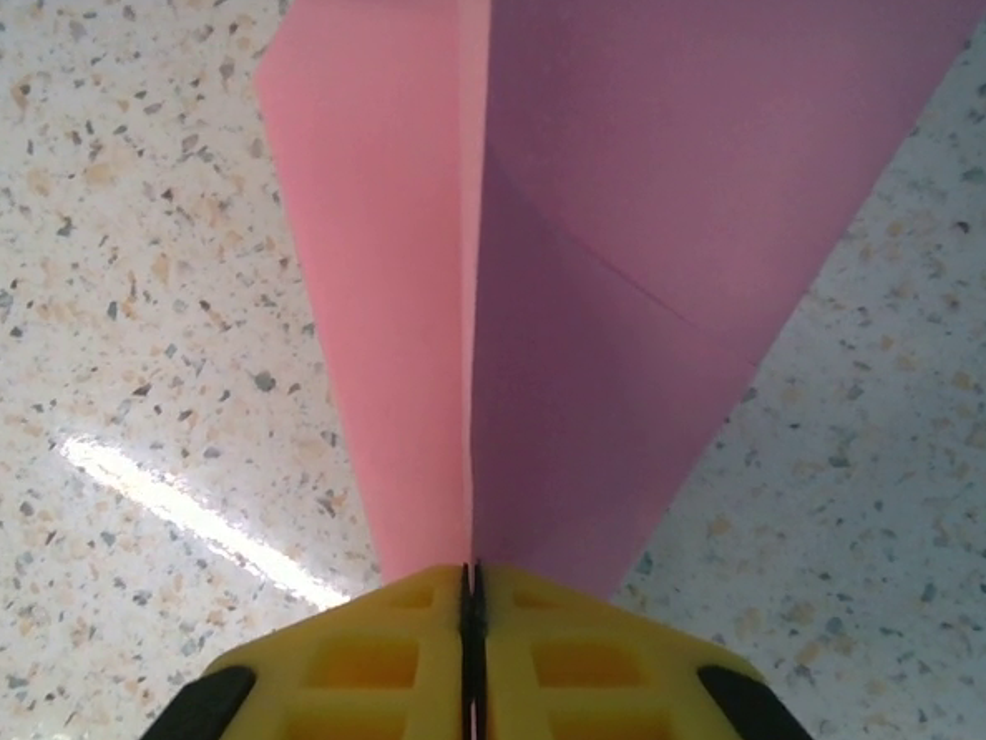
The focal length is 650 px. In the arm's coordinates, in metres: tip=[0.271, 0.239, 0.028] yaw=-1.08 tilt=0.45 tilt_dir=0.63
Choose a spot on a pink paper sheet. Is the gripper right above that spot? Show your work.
Pink paper sheet: at (699, 110)
Going straight down, the gripper lands at: (480, 558)
Error right in the image ≈ 0.036 m
Error up in the image ≈ 0.075 m
Image right, in the arm's axes = (cos(yaw), sin(yaw)) = (cos(-1.08), sin(-1.08)) = (0.471, -0.882)
Image up, in the arm's axes = (-sin(yaw), cos(yaw)) = (0.882, 0.471)
Move = error right × image right + error up × image up = 0.036 × (0.471, -0.882) + 0.075 × (0.882, 0.471) = (0.083, 0.004) m
Goal = tip + move = (0.271, 0.239) + (0.083, 0.004) = (0.354, 0.243) m
Distance to move = √(0.083² + 0.004²) = 0.083 m
Lined up (within 0.02 m)? 0.083 ≥ 0.02, so no
